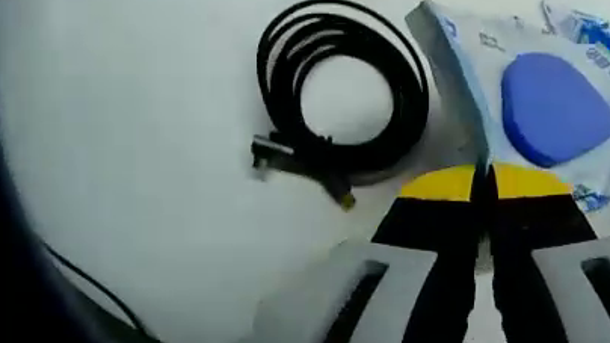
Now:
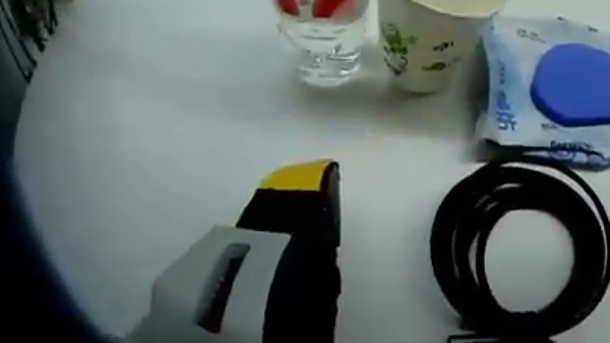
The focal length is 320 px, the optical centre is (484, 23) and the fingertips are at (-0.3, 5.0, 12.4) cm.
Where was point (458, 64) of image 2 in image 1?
out of view
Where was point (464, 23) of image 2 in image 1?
out of view
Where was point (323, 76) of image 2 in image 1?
out of view
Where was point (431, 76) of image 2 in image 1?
out of view
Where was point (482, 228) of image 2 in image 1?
[309, 58]
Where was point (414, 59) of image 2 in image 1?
out of view
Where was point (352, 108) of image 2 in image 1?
out of view
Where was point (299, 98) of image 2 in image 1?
out of view
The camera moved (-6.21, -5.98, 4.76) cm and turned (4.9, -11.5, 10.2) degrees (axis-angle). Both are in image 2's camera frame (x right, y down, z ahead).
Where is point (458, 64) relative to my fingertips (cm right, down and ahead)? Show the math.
Same point in image 1: out of view, so can't triangulate
Depth by eye ~ 19.1 cm
Right of the camera = (x - centre x) * depth / focal length = (458 - 484) * 19.1 / 320 = -1.6 cm
Down from the camera = (y - centre y) * depth / focal length = (64 - 23) * 19.1 / 320 = 2.4 cm
From the fingertips = (right, down, depth) - fingertips = (-1.6, 2.4, 19.1) - (-0.3, 5.0, 12.4) = (-1.3, -2.6, 6.7) cm
Is that point where the fingertips would close? no
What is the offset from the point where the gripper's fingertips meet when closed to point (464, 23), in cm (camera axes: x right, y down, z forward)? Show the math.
Same point in image 1: out of view, so can't triangulate
Depth by eye ~ 15.5 cm
Right of the camera = (x - centre x) * depth / focal length = (464 - 484) * 15.5 / 320 = -1.0 cm
Down from the camera = (y - centre y) * depth / focal length = (23 - 23) * 15.5 / 320 = 0.0 cm
From the fingertips = (right, down, depth) - fingertips = (-1.0, 0.0, 15.5) - (-0.3, 5.0, 12.4) = (-0.7, -5.0, 3.1) cm
Is that point where the fingertips would close? no
